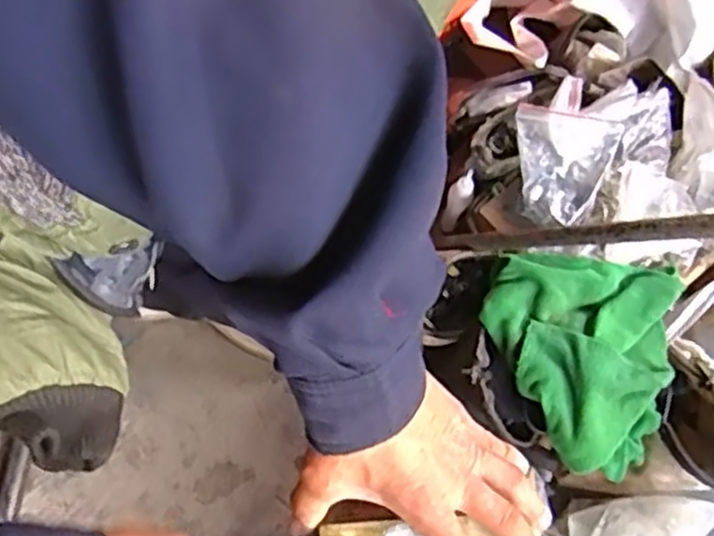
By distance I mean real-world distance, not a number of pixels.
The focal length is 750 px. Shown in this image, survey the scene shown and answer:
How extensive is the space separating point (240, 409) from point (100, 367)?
0.232 m

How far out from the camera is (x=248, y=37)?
268 mm

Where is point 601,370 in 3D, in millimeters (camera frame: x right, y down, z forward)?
(186, 78, 567)

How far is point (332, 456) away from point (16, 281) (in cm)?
20.9

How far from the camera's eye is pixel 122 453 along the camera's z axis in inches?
25.51

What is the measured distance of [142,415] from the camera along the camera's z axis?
0.653 meters

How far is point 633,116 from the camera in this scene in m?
0.617

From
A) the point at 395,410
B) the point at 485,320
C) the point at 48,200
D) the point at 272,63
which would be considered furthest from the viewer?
the point at 485,320

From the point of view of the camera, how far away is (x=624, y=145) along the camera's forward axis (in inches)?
24.28

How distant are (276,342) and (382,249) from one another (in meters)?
0.077

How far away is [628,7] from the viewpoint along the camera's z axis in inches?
28.26

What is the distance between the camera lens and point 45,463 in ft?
1.412

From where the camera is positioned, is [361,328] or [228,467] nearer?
[361,328]

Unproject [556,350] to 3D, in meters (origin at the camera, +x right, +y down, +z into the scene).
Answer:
(0.155, 0.064, 0.580)

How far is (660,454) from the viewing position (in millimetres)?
573

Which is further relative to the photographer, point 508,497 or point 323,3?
point 508,497

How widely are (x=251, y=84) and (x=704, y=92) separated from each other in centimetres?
47.6

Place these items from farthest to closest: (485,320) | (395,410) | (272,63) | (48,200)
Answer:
(485,320) > (395,410) > (48,200) > (272,63)

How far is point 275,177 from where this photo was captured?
0.308 m

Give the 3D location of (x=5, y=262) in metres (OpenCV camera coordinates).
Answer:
(-0.205, -0.003, 0.435)

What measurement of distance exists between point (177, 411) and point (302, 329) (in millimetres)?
361

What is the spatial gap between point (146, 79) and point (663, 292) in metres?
0.470

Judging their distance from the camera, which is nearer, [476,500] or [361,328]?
[361,328]
